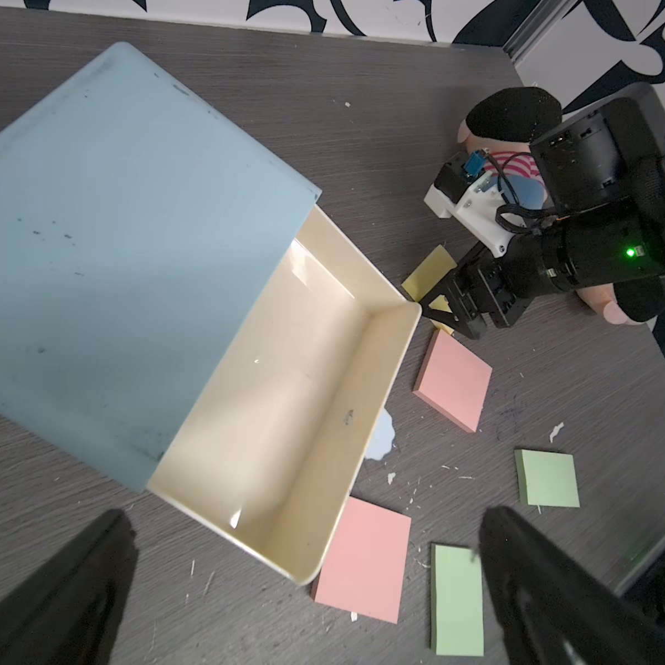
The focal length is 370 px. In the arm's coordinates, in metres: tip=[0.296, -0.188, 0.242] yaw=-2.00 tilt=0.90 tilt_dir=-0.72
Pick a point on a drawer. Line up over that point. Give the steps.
Drawer: at (81, 231)
Going straight down, the gripper lands at: (203, 495)
Error right in the image ≈ -0.079 m
Error up in the image ≈ 0.103 m
Image right, in the arm's axes = (cos(yaw), sin(yaw)) = (cos(-2.00), sin(-2.00)) = (-0.416, -0.909)
Image up, in the arm's axes = (-sin(yaw), cos(yaw)) = (0.909, -0.416)
Move = error right × image right + error up × image up = -0.079 × (-0.416, -0.909) + 0.103 × (0.909, -0.416) = (0.126, 0.029) m
New position = tip + move = (0.296, -0.188) + (0.126, 0.029) = (0.422, -0.159) m
Distance to move = √(0.126² + 0.029²) = 0.129 m
Lined up before moving (within 0.02 m)? 0.129 ≥ 0.02, so no
